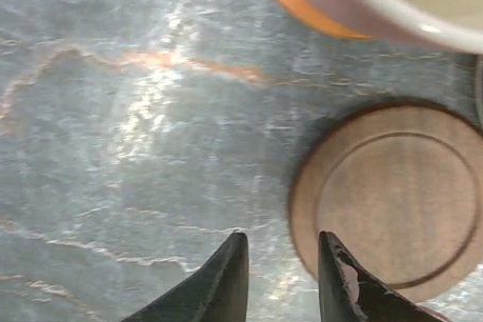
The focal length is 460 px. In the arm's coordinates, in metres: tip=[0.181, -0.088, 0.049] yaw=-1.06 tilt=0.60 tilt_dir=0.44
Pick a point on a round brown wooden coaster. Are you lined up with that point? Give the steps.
Round brown wooden coaster: at (399, 195)
Where the gripper would land, going straight down: (276, 203)
Error right in the image ~ 0.052 m
Error up in the image ~ 0.002 m
Image right, in the arm's axes = (cos(yaw), sin(yaw)) = (cos(-1.06), sin(-1.06)) = (0.489, -0.872)
Image up, in the arm's axes = (-sin(yaw), cos(yaw)) = (0.872, 0.489)
Move = error right * image right + error up * image up = 0.052 * (0.489, -0.872) + 0.002 * (0.872, 0.489) = (0.027, -0.044) m
Target = tip + move = (0.181, -0.088) + (0.027, -0.044) = (0.208, -0.132) m
Length of the move = sqrt(0.027**2 + (-0.044)**2) = 0.052 m
Lined up (within 0.02 m)? 0.052 >= 0.02, so no
